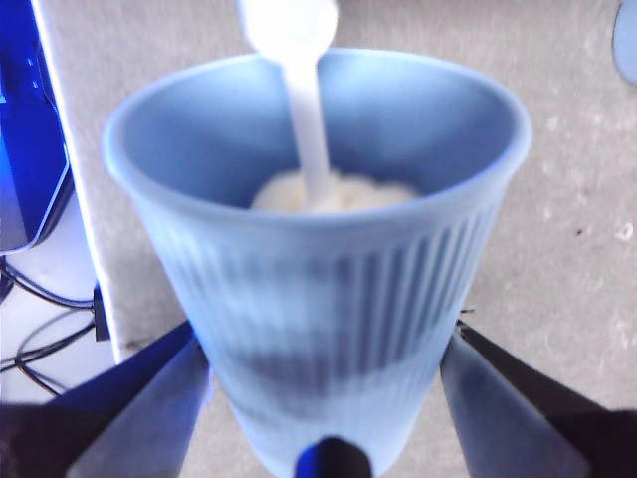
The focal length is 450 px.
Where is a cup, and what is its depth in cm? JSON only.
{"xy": [318, 270], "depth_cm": 6.5}
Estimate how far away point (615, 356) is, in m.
0.325
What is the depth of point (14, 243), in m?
0.692
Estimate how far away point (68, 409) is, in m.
0.066
